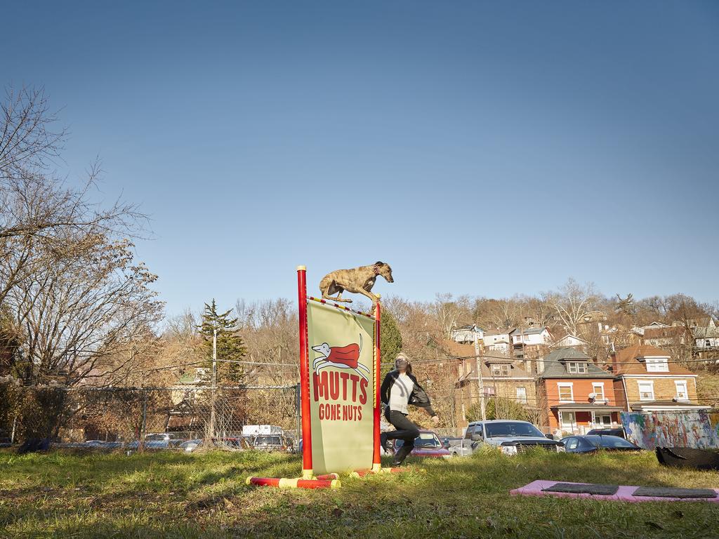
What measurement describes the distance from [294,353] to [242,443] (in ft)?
112

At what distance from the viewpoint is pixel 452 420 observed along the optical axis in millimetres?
35438

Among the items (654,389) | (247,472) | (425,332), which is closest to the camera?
(247,472)

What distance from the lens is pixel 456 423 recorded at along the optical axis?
41.0m

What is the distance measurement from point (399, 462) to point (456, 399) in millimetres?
34159

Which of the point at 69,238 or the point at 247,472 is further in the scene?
the point at 69,238

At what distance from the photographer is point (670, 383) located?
4522 cm

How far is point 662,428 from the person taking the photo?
75.2 ft

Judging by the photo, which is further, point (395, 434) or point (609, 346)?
point (609, 346)

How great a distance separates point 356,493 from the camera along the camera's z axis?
17.0 feet

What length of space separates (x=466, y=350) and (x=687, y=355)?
2321 cm

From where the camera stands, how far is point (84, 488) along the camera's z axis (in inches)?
220

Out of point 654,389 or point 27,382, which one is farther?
point 654,389

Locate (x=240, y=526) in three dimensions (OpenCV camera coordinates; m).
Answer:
(-0.81, 1.74, 3.53)

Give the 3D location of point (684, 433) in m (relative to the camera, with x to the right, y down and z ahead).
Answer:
(13.91, 7.01, 22.25)

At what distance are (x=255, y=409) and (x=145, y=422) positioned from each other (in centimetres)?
970

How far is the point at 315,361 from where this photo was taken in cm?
652

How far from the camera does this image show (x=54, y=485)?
19.2 ft

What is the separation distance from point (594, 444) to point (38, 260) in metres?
14.7

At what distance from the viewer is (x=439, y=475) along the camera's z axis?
6195 mm

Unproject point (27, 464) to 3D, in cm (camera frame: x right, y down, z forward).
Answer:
(-546, 322, 856)

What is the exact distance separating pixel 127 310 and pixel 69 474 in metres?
8.45

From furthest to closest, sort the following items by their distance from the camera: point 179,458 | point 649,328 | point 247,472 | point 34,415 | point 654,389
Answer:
point 649,328
point 654,389
point 34,415
point 179,458
point 247,472
